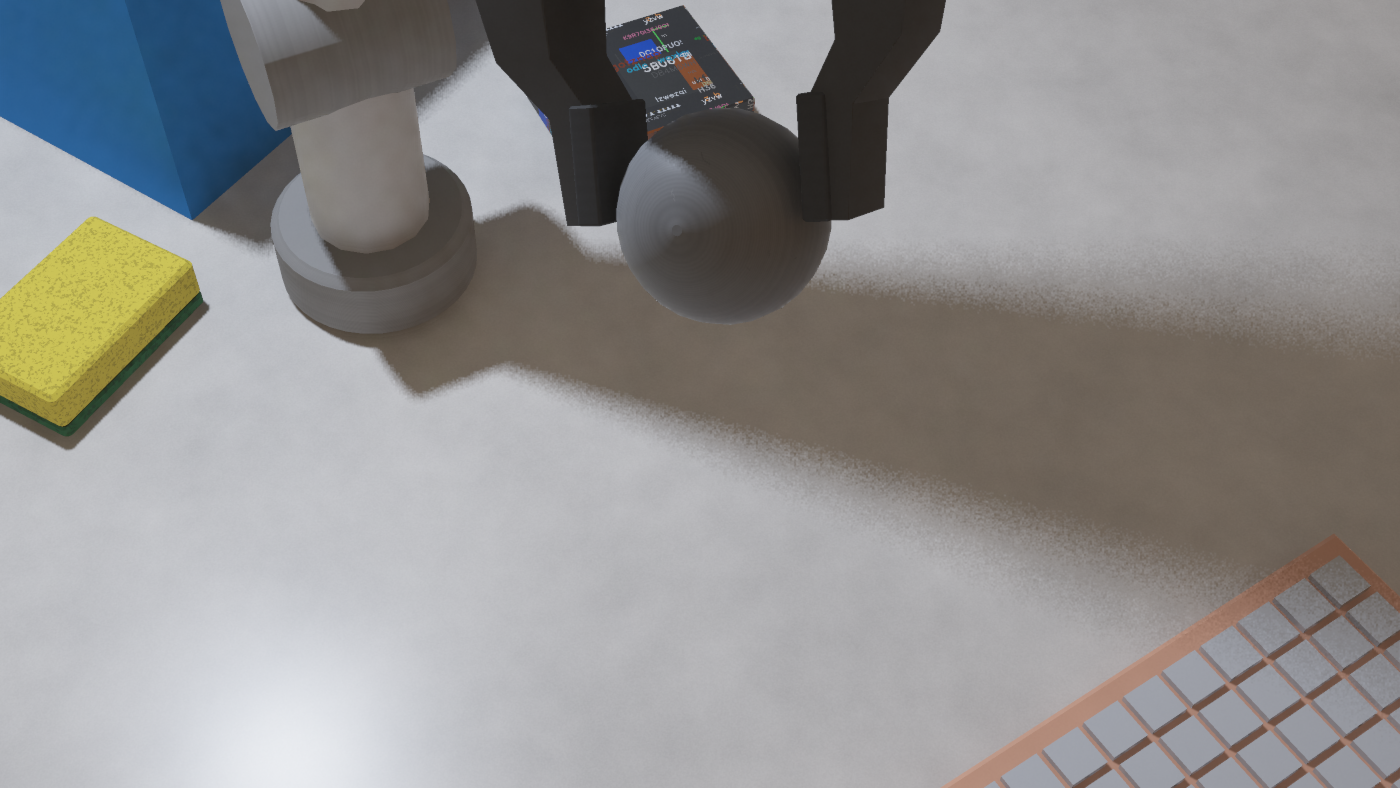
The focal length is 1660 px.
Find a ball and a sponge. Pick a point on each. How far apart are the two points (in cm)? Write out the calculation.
Ball: at (719, 217), depth ~ 30.8 cm
Sponge: at (88, 322), depth ~ 67.2 cm
Offset across the image ~ 25.2 cm
Depth offset = 67.2 - 30.8 = 36.4 cm
Straight-line distance = sqrt(offset across the image**2 + depth offset**2) = sqrt(25.2**2 + 36.4**2) = 44.3 cm
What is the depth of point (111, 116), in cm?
71.8
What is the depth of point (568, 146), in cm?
32.9
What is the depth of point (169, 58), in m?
0.683
